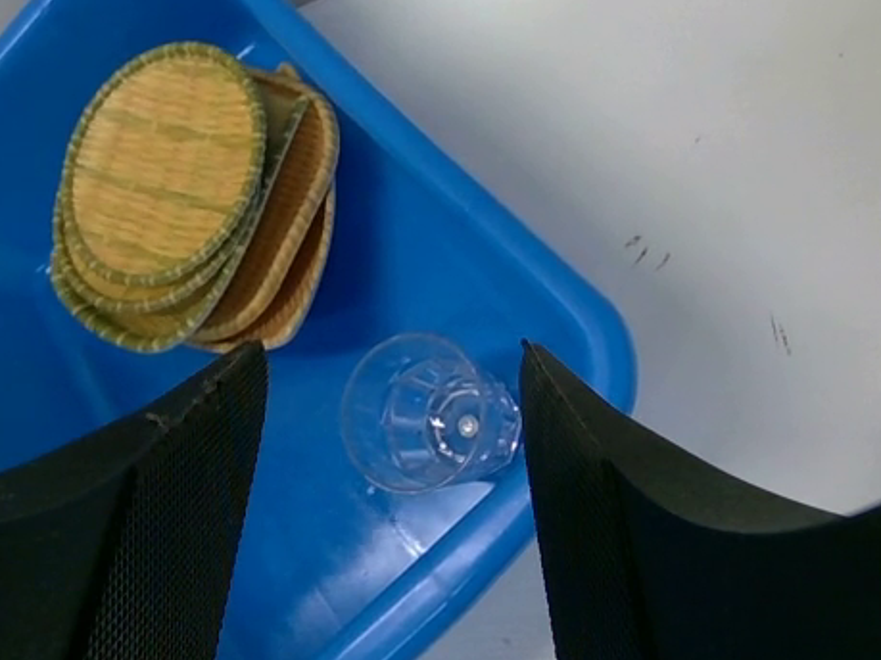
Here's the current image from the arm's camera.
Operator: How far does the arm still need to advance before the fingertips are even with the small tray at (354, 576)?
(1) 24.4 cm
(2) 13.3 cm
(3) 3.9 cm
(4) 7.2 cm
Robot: (4)
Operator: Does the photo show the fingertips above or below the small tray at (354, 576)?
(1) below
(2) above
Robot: (2)
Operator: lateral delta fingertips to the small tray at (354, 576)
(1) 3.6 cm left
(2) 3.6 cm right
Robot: (1)
